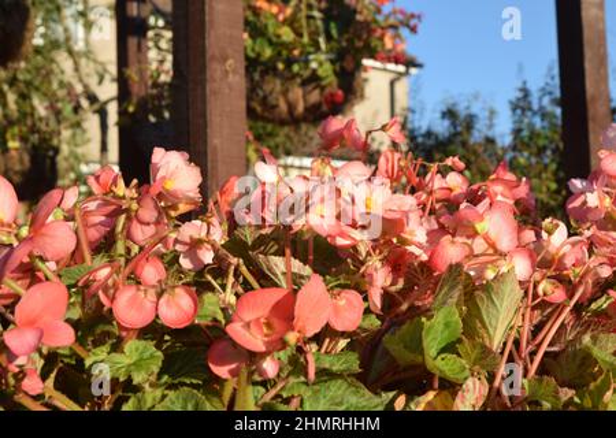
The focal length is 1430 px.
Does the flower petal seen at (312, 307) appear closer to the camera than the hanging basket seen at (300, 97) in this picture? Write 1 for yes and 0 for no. 1
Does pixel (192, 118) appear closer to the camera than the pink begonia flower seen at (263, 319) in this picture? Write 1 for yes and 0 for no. 0
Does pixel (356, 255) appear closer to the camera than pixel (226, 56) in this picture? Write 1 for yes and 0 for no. 1
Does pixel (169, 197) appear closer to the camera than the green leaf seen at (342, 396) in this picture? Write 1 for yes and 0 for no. 0
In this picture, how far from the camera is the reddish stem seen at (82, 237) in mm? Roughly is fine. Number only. 1147
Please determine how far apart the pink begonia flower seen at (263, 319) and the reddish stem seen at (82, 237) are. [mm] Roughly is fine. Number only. 230
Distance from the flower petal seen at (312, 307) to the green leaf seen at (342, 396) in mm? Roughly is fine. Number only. 76
